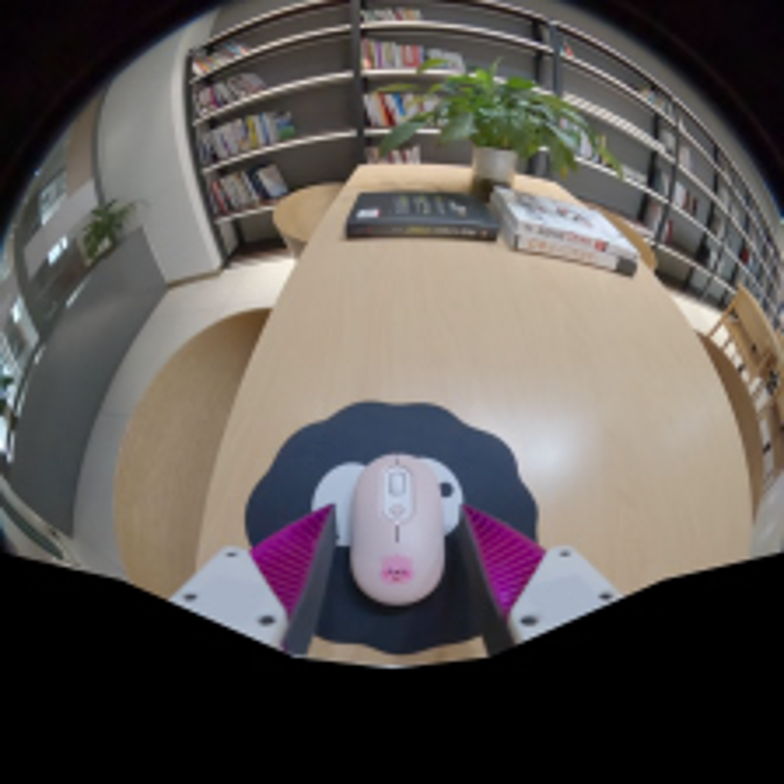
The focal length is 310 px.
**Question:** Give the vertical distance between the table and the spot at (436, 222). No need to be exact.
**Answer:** 3 cm

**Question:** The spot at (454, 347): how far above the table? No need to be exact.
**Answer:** 0 cm

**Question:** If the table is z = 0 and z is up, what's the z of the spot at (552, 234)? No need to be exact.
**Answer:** 4 cm

